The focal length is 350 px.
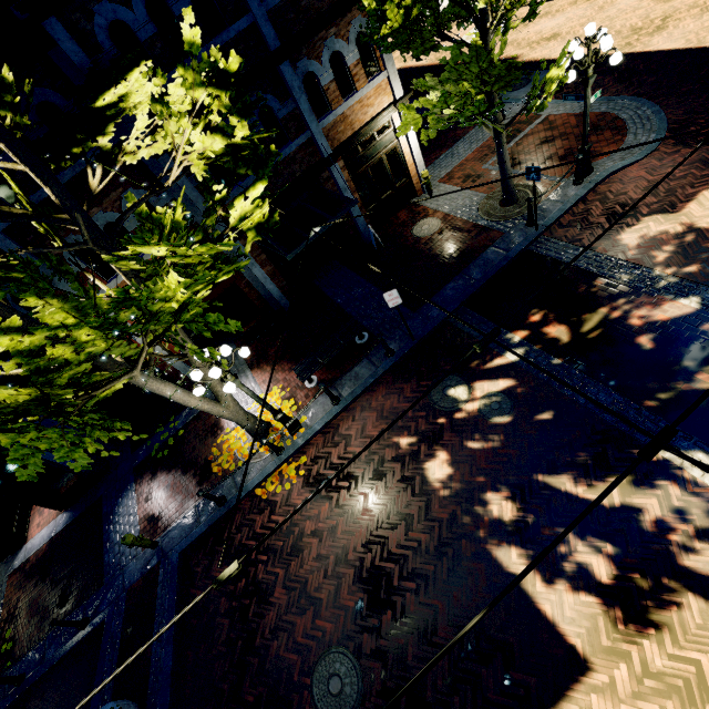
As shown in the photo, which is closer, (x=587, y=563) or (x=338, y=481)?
(x=587, y=563)

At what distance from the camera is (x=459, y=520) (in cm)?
693

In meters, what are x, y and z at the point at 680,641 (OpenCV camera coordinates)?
(4.52, 3.98, 4.91)

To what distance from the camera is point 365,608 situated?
675cm

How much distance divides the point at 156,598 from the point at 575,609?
901 cm

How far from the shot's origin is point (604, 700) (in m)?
4.90

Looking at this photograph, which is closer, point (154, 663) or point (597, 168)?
point (154, 663)

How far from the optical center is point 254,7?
8414 mm

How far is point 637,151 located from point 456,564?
1240 cm

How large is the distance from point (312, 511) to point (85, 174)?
10.1 metres

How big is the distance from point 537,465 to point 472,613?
9.38 ft

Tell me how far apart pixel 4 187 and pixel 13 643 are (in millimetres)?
12004

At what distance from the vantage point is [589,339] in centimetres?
787

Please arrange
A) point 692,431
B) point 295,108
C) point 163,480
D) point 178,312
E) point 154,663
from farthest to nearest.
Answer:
point 163,480 > point 295,108 > point 154,663 > point 692,431 > point 178,312

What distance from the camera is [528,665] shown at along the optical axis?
5.40 meters

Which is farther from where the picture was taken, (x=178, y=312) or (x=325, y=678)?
(x=325, y=678)

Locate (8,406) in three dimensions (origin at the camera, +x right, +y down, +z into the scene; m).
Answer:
(-4.52, 0.67, 4.62)

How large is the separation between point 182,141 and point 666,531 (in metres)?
10.0

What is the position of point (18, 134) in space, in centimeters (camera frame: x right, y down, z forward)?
(-648, -424, 683)

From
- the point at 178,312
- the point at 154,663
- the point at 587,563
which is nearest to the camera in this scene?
the point at 178,312

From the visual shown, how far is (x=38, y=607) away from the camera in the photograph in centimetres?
1010

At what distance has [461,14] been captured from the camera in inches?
343

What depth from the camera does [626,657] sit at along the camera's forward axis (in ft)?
16.5
